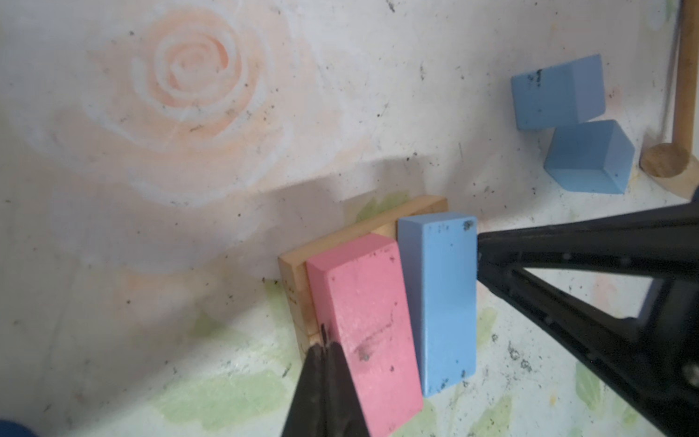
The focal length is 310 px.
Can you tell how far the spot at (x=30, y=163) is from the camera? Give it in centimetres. Maybe 7.7 cm.
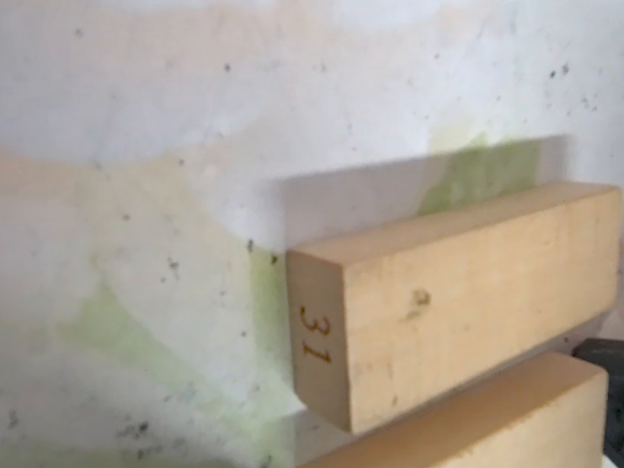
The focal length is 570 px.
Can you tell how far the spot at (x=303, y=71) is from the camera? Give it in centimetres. Maybe 8.6 cm.
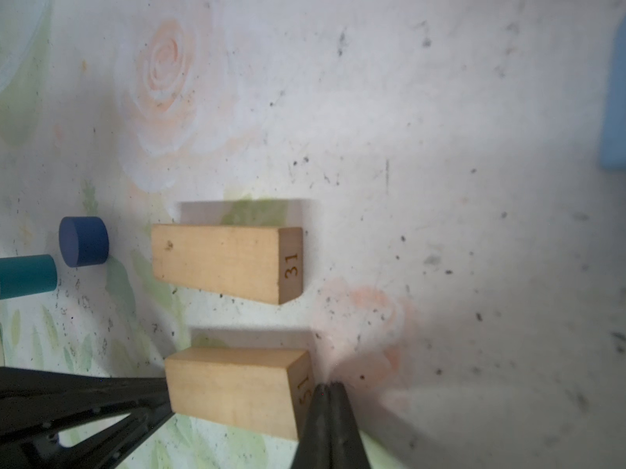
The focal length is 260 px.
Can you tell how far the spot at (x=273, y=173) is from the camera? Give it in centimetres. Maybe 10.5 cm.
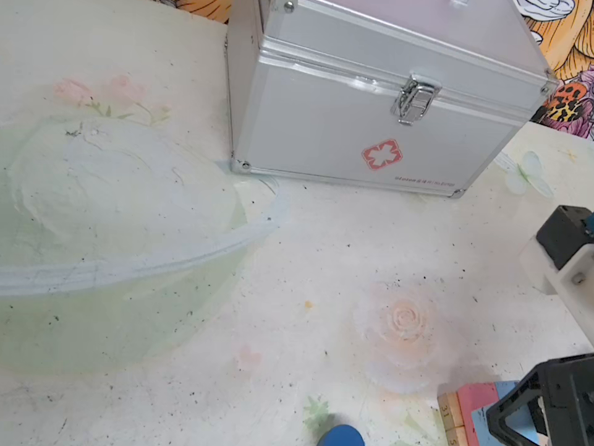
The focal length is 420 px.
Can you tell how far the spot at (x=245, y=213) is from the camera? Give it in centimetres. Maybe 36.8 cm.
